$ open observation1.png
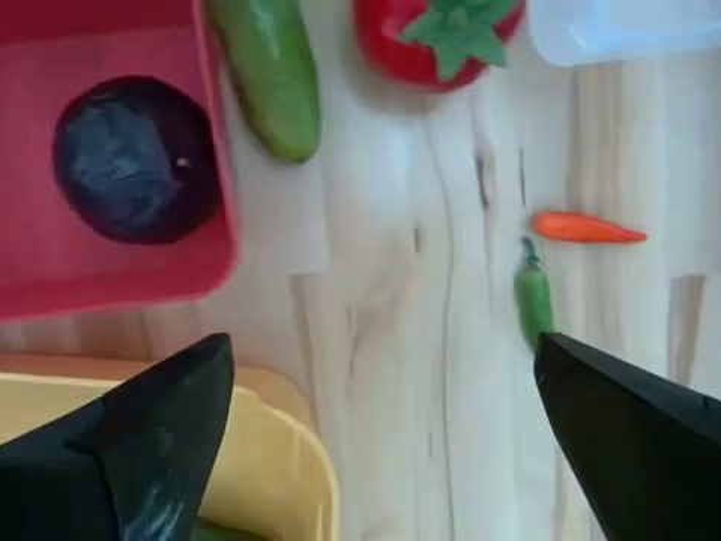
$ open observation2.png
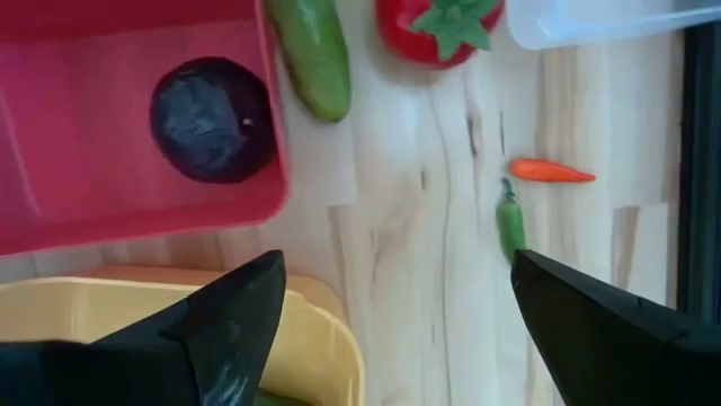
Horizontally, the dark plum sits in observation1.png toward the left.
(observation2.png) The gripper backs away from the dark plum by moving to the right.
